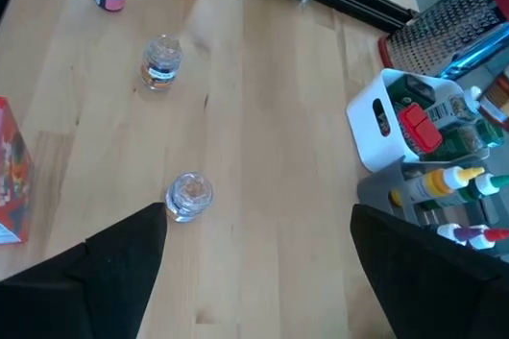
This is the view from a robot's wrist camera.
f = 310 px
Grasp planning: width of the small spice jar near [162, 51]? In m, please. Around 0.036 m, I'd say.
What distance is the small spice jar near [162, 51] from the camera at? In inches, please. Estimated at 12.9 in.
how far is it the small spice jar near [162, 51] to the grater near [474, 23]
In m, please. It's about 0.484 m.
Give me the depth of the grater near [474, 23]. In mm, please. Around 478 mm.
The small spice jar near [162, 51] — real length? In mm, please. around 62 mm
